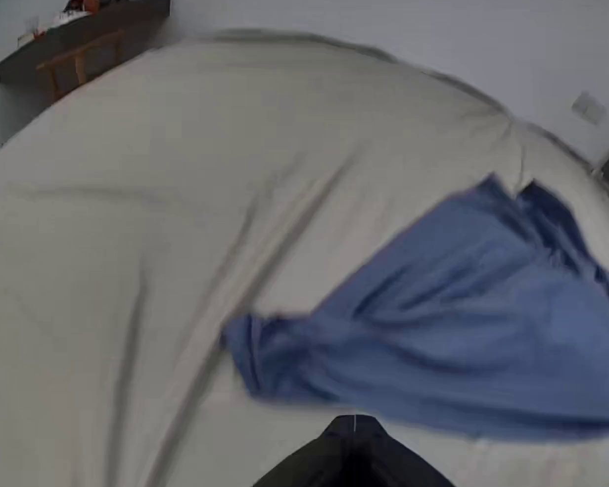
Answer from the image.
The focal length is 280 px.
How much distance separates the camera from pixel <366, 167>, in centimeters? The depth is 38.1 cm.
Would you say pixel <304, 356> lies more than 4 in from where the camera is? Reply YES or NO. YES
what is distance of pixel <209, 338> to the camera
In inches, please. 8.2 in.
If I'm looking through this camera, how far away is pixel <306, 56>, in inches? The camera is 30.0 in from pixel <306, 56>.
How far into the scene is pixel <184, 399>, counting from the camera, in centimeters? Pixel <184, 399> sits about 17.6 cm away.
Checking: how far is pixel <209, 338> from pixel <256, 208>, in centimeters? Looks like 14.7 cm.
